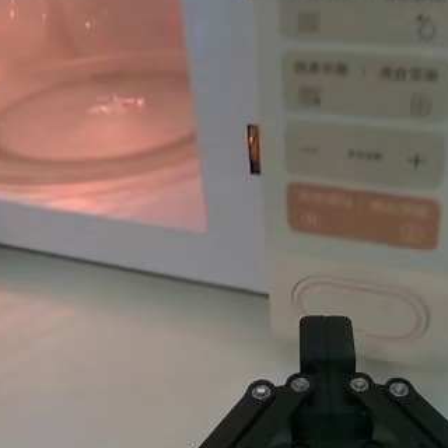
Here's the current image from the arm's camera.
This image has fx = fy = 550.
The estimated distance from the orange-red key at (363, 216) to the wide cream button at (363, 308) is 5 centimeters.
